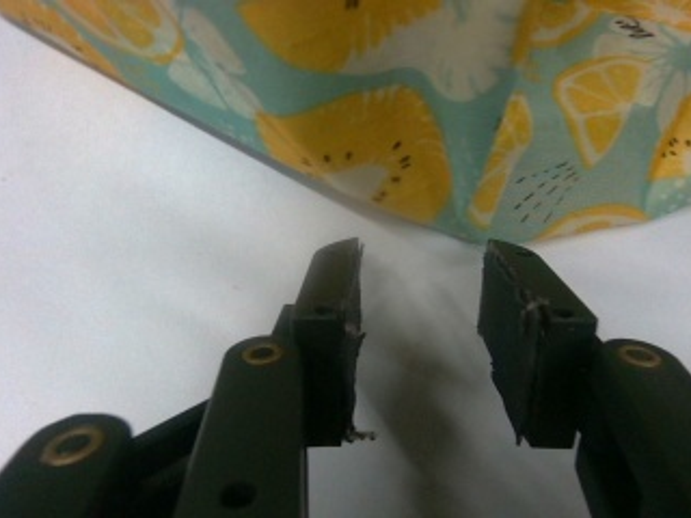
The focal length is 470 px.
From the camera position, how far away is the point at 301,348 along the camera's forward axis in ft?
0.23

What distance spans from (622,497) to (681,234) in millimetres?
91

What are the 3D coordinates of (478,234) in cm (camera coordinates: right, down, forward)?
(3.4, -0.6, 11.8)

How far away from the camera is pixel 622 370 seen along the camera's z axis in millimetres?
63

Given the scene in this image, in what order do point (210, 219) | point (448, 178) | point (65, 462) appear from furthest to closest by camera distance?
point (210, 219) → point (448, 178) → point (65, 462)

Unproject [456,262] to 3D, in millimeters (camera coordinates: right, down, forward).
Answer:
(29, 1, 120)

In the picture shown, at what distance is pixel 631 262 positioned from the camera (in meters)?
0.12

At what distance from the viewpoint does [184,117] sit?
13.9cm

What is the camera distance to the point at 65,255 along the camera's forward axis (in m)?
0.12

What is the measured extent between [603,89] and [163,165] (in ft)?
0.39

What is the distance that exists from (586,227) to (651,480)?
0.08 metres

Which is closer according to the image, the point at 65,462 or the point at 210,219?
the point at 65,462

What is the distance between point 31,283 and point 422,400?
0.321 ft

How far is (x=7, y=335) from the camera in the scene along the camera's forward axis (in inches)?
4.43

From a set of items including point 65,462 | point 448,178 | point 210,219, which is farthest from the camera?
point 210,219

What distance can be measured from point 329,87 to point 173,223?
2.50 inches

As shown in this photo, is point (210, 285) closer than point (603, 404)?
No

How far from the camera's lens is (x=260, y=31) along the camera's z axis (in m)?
0.07

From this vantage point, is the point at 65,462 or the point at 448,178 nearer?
the point at 65,462

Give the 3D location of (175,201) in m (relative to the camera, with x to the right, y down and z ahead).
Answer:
(-0.045, -0.015, 0.127)

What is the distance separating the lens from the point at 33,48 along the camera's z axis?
150mm

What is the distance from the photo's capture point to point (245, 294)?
116 millimetres
